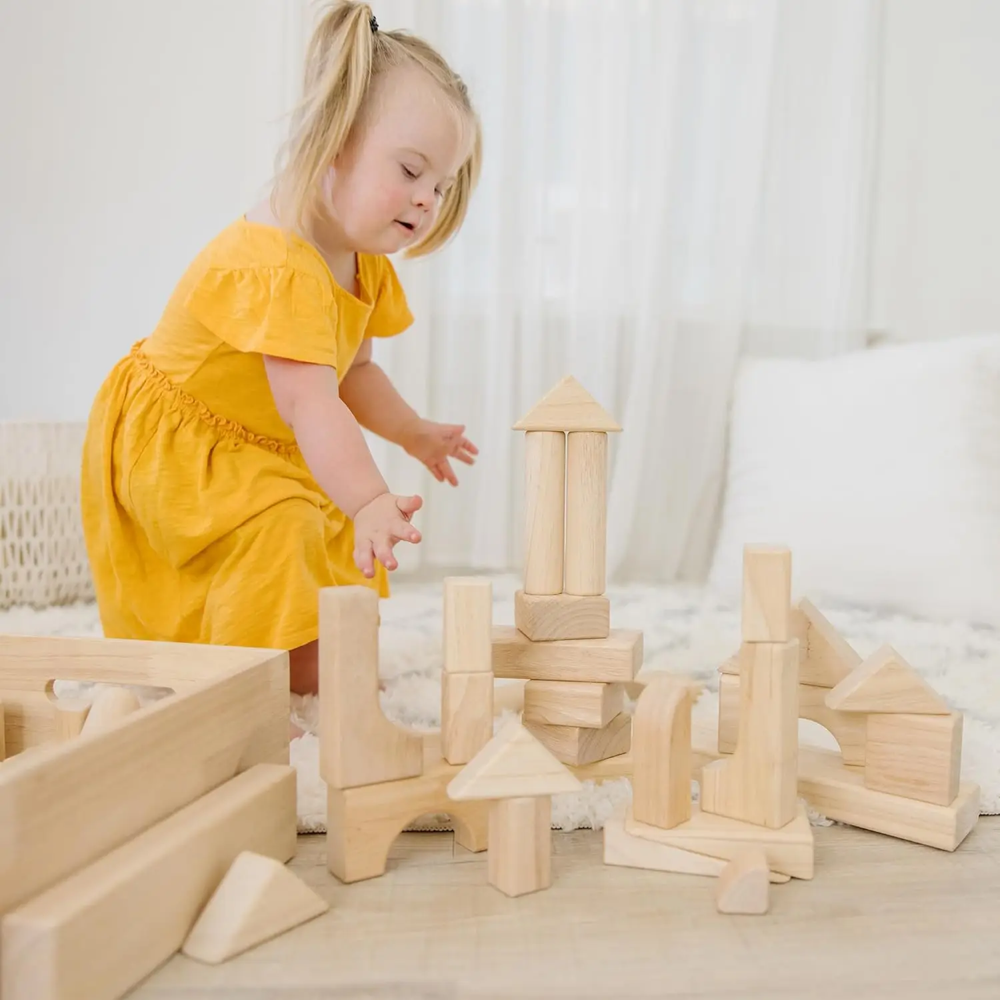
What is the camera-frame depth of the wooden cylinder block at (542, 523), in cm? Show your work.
Edges: (544, 431), (543, 595)
Real size across the view ≈ 11.4 cm
Size in pixels = √((544 - 543)² + (595 - 431)²) = 164 px
Focal length ≈ 1030 px
Distance = focal length · real size / size in pixels = 1030 · 11.4 / 164 = 71.6 cm
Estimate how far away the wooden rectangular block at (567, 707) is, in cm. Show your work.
Edges: (523, 702), (623, 707)
Real size across the view ≈ 7.0 cm
Size in pixels = √((623 - 523)² + (707 - 702)²) = 100 px
Distance = focal length · real size / size in pixels = 1030 · 7.0 / 100 = 72.1 cm
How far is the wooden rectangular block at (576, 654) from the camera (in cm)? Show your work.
Edges: (491, 652), (643, 657)
Real size across the view ≈ 10.6 cm
Size in pixels = √((643 - 491)² + (657 - 652)²) = 152 px
Distance = focal length · real size / size in pixels = 1030 · 10.6 / 152 = 71.8 cm
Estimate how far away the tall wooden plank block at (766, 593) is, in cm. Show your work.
Edges: (767, 545), (766, 642)
Real size across the view ≈ 5.8 cm
Size in pixels = √((767 - 766)² + (642 - 545)²) = 97 px
Distance = focal length · real size / size in pixels = 1030 · 5.8 / 97 = 61.6 cm
